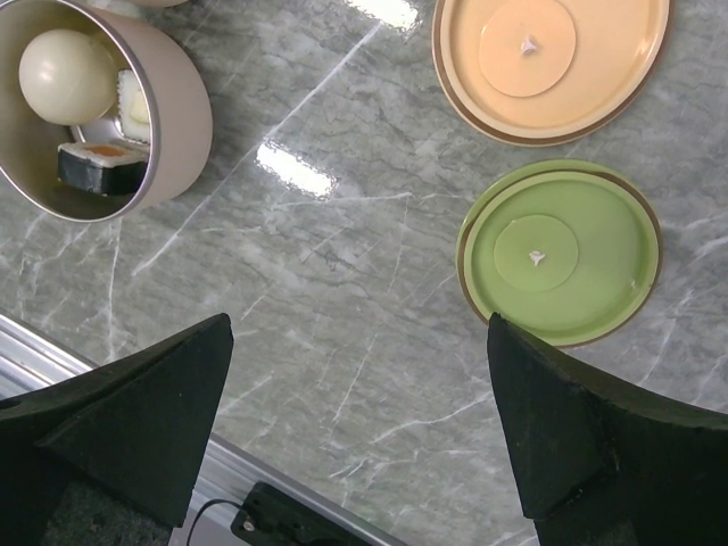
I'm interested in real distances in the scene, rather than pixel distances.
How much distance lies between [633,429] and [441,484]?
1.047 feet

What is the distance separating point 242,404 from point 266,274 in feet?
0.396

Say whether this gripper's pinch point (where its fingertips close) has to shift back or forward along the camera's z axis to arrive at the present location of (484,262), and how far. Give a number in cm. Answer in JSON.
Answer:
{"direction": "forward", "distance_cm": 12.1}

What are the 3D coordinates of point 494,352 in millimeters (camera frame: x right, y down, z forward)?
(38, 26, 140)

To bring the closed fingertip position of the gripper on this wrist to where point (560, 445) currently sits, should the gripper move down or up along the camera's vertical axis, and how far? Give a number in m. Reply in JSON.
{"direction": "down", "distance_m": 0.017}

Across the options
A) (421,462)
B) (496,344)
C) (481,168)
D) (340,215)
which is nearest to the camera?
(496,344)

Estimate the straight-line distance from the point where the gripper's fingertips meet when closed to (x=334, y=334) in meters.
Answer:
0.177

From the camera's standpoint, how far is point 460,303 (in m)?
0.293

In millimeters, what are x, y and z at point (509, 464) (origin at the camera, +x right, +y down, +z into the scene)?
(101, 144, 329)

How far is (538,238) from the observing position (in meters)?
0.256

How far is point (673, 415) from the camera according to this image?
68 millimetres

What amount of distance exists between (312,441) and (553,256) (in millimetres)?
237

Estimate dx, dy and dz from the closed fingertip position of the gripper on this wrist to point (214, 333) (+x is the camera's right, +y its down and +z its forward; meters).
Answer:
(-0.042, 0.000, -0.015)

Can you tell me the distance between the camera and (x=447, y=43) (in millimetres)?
234

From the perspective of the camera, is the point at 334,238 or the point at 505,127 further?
the point at 334,238

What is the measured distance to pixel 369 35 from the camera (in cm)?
25.0

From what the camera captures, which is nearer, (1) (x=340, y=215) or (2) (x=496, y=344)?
(2) (x=496, y=344)

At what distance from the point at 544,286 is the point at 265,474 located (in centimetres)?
28.5

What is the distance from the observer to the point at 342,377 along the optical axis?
33.4 cm

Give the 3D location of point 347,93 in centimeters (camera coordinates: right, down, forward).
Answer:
(-1.5, -10.4, 26.3)

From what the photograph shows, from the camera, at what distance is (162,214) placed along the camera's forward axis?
320mm

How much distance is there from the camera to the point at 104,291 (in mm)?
356

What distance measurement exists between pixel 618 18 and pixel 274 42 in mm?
184

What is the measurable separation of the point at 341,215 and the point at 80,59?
17.3 centimetres

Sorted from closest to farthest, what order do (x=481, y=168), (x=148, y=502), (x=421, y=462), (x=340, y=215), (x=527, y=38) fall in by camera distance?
(x=148, y=502) < (x=527, y=38) < (x=481, y=168) < (x=340, y=215) < (x=421, y=462)

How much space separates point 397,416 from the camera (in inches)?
13.22

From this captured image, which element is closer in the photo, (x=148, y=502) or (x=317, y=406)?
(x=148, y=502)
